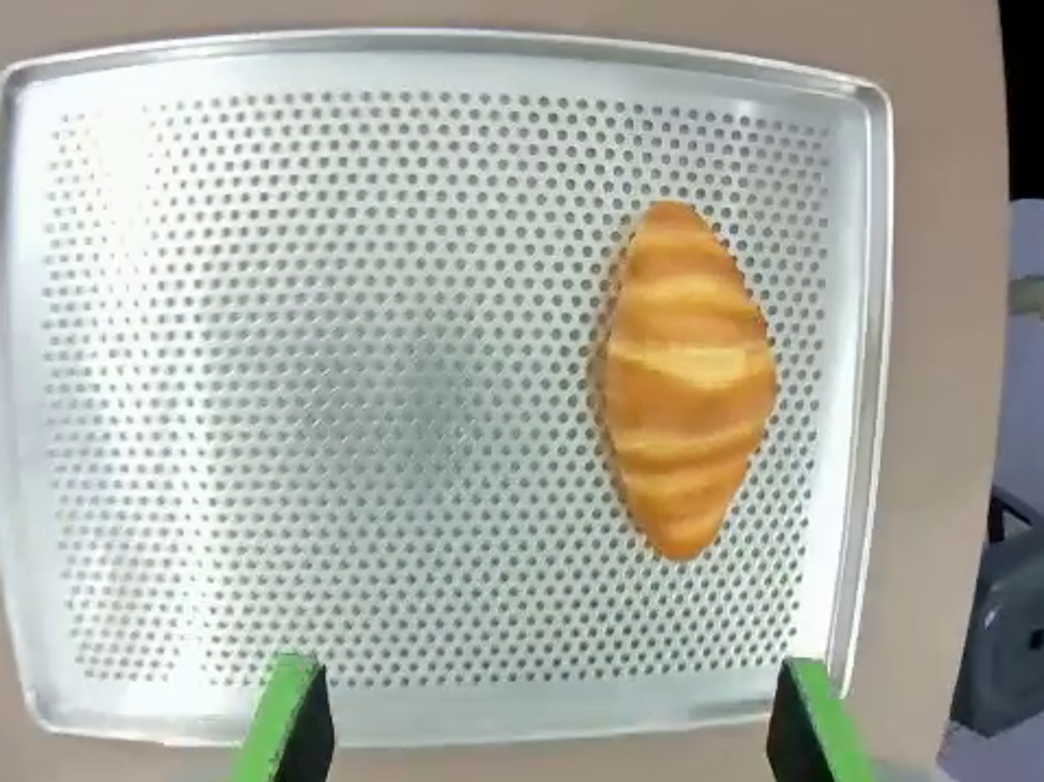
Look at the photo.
The estimate for the length of the croissant is 13 cm.
The span of the croissant from edge to edge is 7 cm.
The tray lies at roughly 31 cm from the camera.
